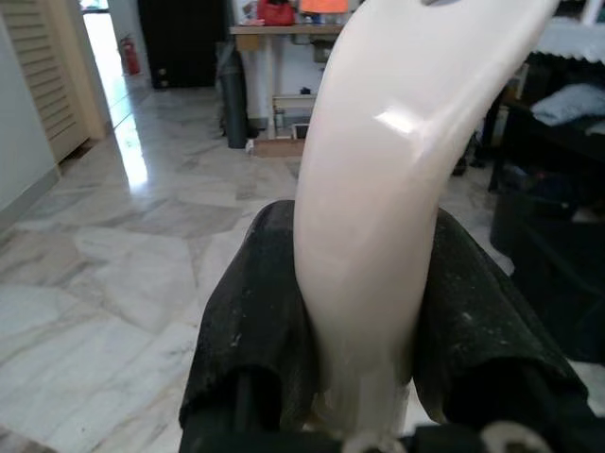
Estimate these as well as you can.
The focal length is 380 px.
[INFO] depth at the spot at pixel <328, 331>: 6.0 cm
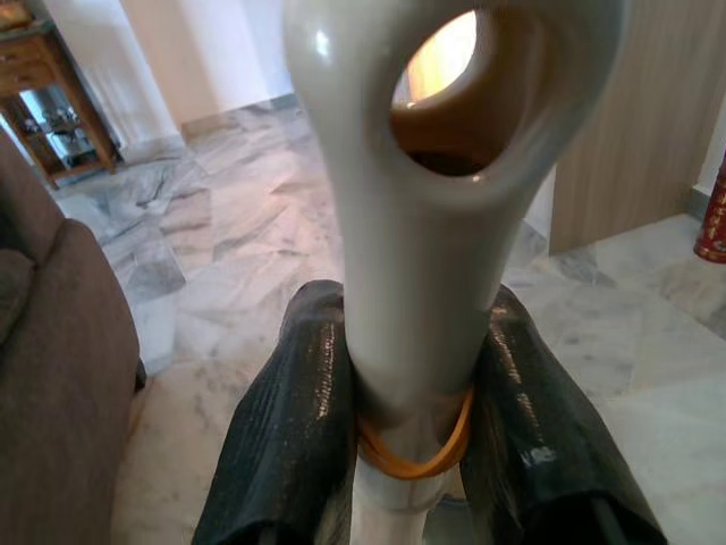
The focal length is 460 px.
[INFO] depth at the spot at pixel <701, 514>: 78.3 cm
